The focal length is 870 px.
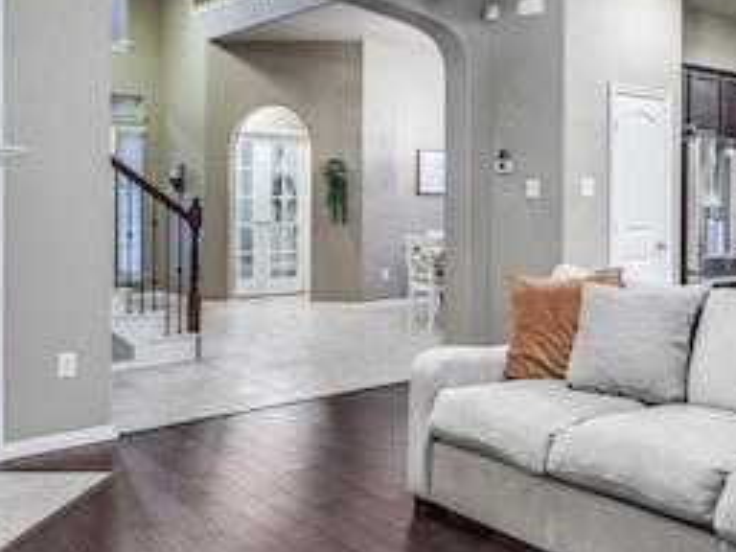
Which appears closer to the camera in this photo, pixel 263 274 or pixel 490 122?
pixel 490 122

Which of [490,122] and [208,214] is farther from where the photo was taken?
[208,214]

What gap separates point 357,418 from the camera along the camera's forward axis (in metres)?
5.21

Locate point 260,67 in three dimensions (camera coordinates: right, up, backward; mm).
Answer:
(-1188, 2415, -10172)

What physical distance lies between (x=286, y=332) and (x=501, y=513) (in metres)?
5.24

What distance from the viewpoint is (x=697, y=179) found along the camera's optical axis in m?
6.60

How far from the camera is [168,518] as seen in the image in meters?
3.78

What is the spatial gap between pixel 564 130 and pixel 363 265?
4.80 m

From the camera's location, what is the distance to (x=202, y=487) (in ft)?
13.6

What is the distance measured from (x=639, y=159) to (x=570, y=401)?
3.28 m

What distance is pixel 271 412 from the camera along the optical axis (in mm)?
5420

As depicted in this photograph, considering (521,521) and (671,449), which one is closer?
(671,449)

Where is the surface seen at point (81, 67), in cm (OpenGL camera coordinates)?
(-142, 108, -468)

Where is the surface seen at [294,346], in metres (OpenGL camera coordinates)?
(-0.55, -0.55, -7.61)

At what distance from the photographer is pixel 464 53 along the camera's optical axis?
20.0 ft

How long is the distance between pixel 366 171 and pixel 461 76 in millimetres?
3928

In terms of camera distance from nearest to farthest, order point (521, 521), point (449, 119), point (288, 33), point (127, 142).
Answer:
point (521, 521) < point (449, 119) < point (288, 33) < point (127, 142)

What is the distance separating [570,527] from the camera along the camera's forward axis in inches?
118

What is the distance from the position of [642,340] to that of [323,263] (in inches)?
282

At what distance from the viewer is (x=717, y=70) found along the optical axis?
7.24 meters

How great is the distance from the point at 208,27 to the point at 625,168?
5.90 meters

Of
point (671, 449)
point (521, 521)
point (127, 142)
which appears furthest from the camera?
point (127, 142)

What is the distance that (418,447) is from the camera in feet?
12.0
